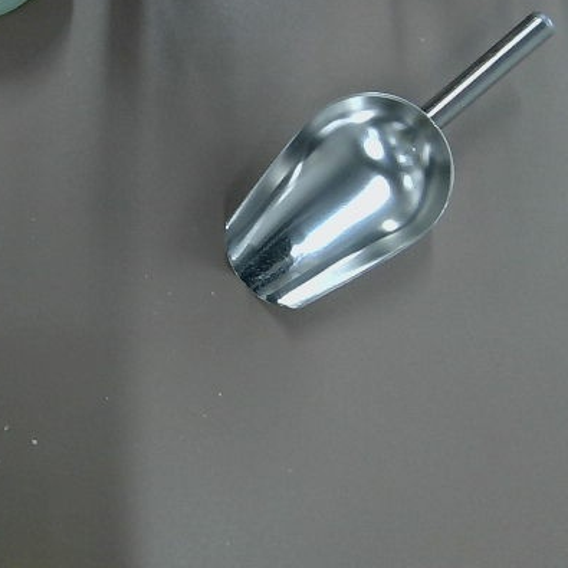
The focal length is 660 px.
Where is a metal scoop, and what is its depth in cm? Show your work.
Position in the image: (358, 186)
Edges: (254, 291), (530, 14)
Size in the image = sqrt((530 - 254)^2 + (291 - 14)^2) = 391 px
Real size: about 24.0 cm
Depth = focal length * real size / size in the image = 660 * 24.0 / 391 = 40.5 cm
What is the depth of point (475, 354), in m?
0.420
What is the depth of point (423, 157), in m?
0.409
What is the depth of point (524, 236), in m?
0.433
